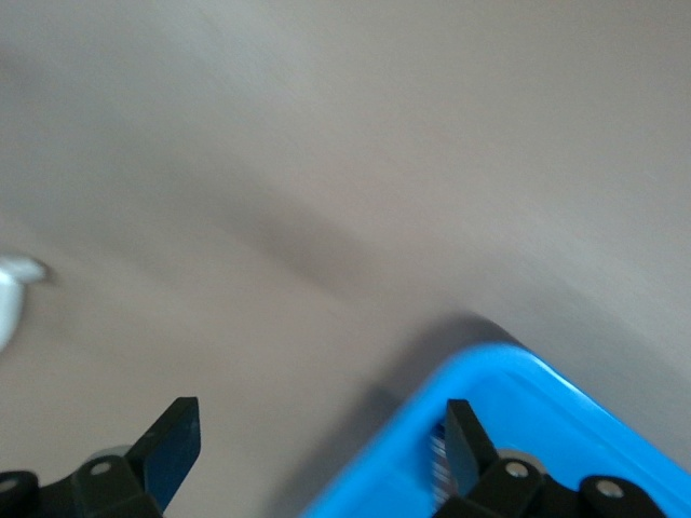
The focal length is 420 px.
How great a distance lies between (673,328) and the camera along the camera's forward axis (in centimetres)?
24.4

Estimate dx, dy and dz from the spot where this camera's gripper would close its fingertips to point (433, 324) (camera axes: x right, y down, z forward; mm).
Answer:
(62, -25, 92)

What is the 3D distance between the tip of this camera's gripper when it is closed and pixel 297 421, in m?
0.124

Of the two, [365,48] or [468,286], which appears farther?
[468,286]

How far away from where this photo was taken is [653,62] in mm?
216

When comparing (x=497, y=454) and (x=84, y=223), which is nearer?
(x=497, y=454)

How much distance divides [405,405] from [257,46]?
23.2 cm

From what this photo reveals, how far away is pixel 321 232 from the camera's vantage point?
249 mm

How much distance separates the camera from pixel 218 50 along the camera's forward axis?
0.232 meters

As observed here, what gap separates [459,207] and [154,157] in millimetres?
182

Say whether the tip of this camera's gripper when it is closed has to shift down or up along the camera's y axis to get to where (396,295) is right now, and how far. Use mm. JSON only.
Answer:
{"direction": "up", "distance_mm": 43}

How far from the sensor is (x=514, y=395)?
260mm

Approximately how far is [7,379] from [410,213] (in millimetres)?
298

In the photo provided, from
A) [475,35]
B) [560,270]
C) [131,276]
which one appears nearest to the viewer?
[475,35]

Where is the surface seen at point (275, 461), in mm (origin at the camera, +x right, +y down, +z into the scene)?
(-50, 136, 286)

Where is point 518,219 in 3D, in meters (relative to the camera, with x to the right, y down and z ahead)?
(0.097, -0.025, 0.238)

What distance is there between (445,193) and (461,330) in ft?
0.275

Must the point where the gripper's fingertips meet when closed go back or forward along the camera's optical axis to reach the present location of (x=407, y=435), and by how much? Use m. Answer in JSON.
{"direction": "forward", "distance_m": 0.073}

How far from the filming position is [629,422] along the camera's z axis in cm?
25.9

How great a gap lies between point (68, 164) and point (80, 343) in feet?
0.385

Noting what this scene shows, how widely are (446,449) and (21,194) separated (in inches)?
11.24

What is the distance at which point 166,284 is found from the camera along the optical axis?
0.867 ft

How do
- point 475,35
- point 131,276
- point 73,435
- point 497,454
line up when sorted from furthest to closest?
point 73,435 > point 131,276 > point 475,35 > point 497,454

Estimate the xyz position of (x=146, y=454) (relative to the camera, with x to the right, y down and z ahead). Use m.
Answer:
(-0.056, 0.053, 0.115)

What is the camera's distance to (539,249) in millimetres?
241

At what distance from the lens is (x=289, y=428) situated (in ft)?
0.918

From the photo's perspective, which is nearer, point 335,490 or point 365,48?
point 365,48
